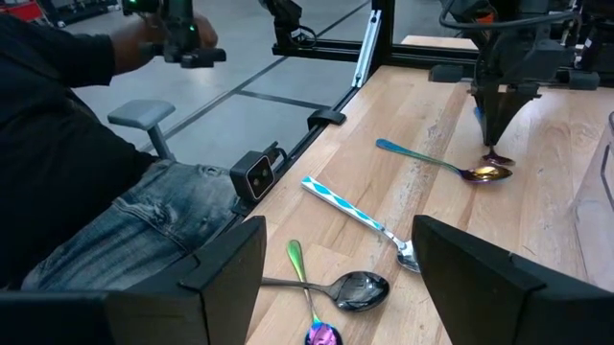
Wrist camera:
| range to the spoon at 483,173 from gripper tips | 334 mm |
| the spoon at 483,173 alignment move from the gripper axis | 201 mm to the right, then 76 mm down |
